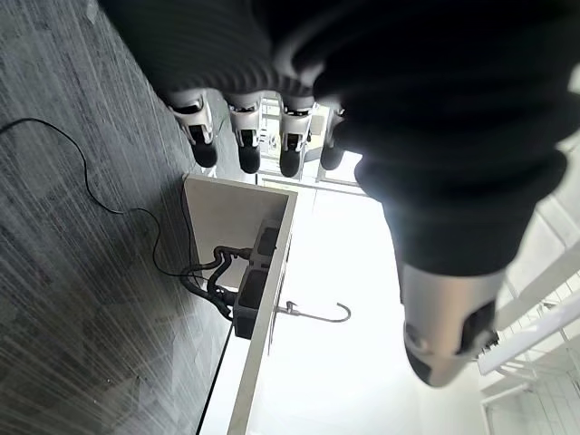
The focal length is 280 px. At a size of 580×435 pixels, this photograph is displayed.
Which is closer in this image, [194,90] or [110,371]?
[194,90]

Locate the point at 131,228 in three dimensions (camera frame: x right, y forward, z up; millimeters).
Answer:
(-756, 1295, 10)

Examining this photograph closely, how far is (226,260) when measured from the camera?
1.60m

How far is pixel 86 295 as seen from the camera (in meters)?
1.08

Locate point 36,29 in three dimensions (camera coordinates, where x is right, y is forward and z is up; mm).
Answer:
(-695, 733, 541)

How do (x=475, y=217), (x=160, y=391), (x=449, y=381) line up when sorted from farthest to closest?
(x=160, y=391), (x=449, y=381), (x=475, y=217)

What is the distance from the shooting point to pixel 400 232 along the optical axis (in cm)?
6.7

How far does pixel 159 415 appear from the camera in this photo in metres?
1.93

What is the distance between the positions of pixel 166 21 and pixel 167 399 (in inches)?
98.83

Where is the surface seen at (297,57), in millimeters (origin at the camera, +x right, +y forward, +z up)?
(0, 62, 38)

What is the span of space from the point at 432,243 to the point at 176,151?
68.27 inches

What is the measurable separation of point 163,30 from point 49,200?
107.5 cm

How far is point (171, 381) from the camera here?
2048mm

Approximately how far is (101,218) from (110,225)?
0.06 metres

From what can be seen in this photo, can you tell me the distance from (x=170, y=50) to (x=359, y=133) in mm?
52

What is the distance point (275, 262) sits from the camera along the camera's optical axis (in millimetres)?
1297

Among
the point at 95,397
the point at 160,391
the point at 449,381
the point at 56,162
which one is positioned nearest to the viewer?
the point at 449,381

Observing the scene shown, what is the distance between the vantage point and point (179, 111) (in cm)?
12.4

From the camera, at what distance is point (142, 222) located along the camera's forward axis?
53.93 inches

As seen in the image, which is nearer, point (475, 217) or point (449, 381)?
point (475, 217)

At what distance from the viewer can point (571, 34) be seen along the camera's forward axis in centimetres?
4.2

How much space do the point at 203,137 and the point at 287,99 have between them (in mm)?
62
